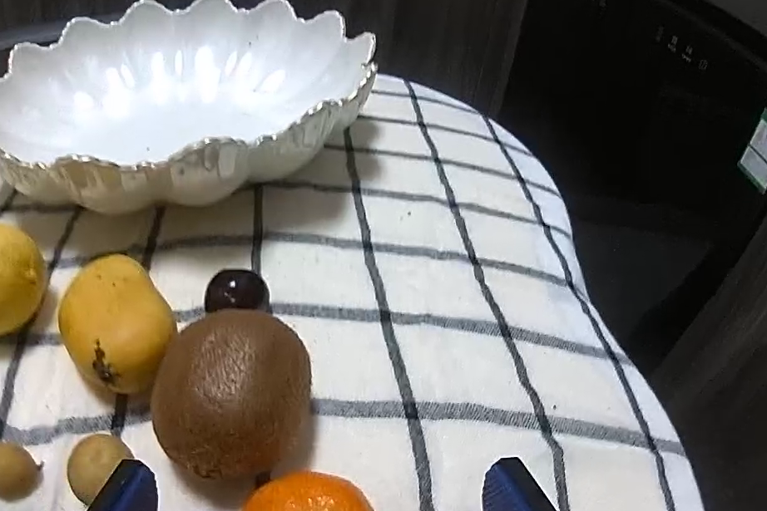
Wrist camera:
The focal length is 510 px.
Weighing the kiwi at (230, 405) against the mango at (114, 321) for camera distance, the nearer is the kiwi.
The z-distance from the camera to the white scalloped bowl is 15.0 inches.
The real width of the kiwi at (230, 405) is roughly 2.1 inches.
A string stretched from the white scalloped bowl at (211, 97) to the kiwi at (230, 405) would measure 12.3 inches.
